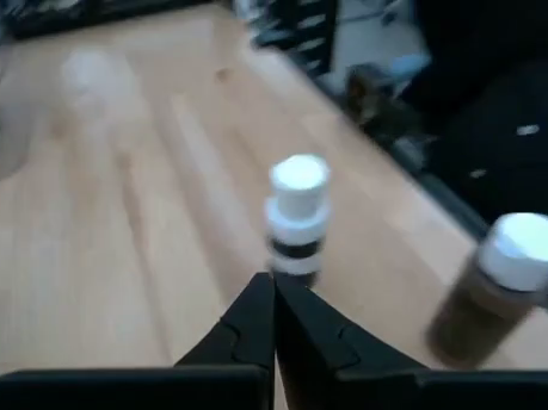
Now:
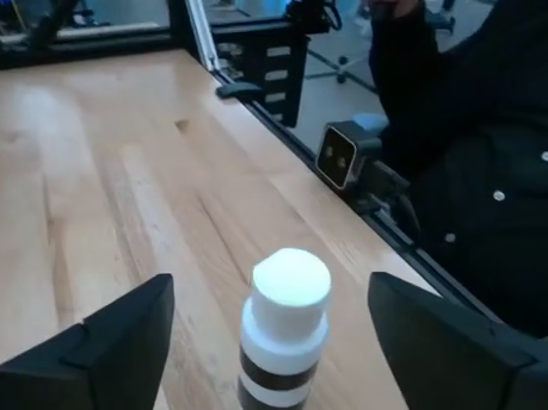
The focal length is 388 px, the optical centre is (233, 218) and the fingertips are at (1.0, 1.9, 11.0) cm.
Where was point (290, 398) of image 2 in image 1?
[305, 267]
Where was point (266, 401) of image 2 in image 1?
[288, 270]
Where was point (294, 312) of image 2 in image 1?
[300, 194]
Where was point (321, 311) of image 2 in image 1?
[322, 196]
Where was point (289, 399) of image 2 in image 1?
[304, 268]
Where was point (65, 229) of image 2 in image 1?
[129, 163]
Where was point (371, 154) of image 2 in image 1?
[388, 92]
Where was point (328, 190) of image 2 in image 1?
[356, 128]
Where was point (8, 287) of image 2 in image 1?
[92, 208]
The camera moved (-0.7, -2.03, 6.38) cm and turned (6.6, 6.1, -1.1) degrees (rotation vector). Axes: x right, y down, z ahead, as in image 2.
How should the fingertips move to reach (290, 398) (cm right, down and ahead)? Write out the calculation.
Match in image 1: (305, 267)
Lens distortion: small
Corrected for the turn = (305, 267) rotated by (-6.6, -6.1, 1.1) degrees = (263, 313)
Parallax in y = 313 - 398 = -85 px
Pixels from centre = 313 - 218 = 95 px
Depth = (focal length × move down - pixels from centre × move ahead) / parallax = (388 × (-2.03) - 95 × 6.38) / (-85) = (-787.64 - 606.1) / (-85) = -1393.74 / (-85) = 16.4 cm
Right of the camera = (x - centre x) × depth / focal length = (290 - 233) × 16.4 / 388 = 2.4 cm
Down from the camera = (y - centre y) × depth / focal length = (398 - 218) × 16.4 / 388 = 7.6 cm
Offset = (right, down, depth) - fingertips = (2.4, 7.6, 16.4) - (1.0, 1.9, 11.0) = (1.4, 5.7, 5.4) cm
Between the fingers? no
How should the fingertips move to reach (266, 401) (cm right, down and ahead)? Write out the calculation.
Match in image 1: (288, 270)
Lens distortion: small
Corrected for the turn = (288, 270) rotated by (-6.6, -6.1, 1.1) degrees = (246, 316)
Parallax in y = 316 - 401 = -85 px
Pixels from centre = 316 - 218 = 98 px
Depth = (focal length × move down - pixels from centre × move ahead) / parallax = (388 × (-2.03) - 98 × 6.38) / (-85) = (-787.64 - 625.24) / (-85) = -1412.88 / (-85) = 16.6 cm
Right of the camera = (x - centre x) × depth / focal length = (266 - 233) × 16.6 / 388 = 1.4 cm
Down from the camera = (y - centre y) × depth / focal length = (401 - 218) × 16.6 / 388 = 7.8 cm
Offset = (right, down, depth) - fingertips = (1.4, 7.8, 16.6) - (1.0, 1.9, 11.0) = (0.4, 5.9, 5.6) cm
Between the fingers? no
